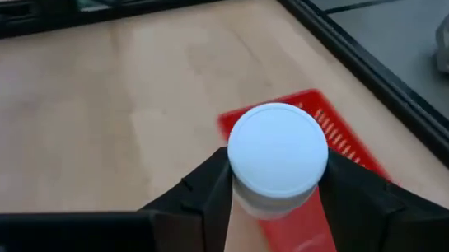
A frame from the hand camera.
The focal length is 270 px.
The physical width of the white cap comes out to 1.3 inches.
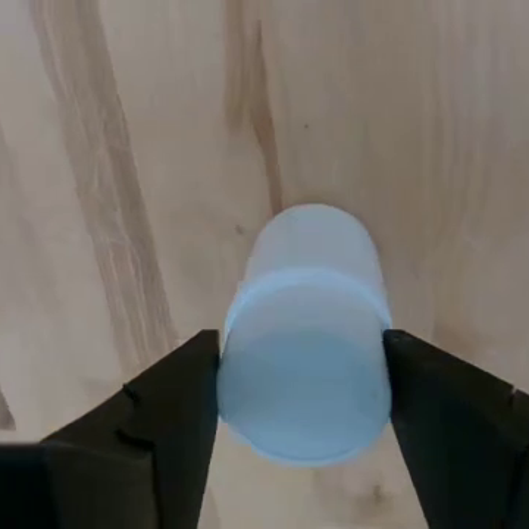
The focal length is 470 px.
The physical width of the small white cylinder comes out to 1.2 inches.
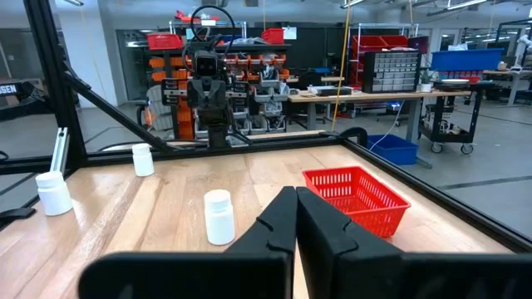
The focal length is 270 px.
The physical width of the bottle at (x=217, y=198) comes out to 1.5 inches.
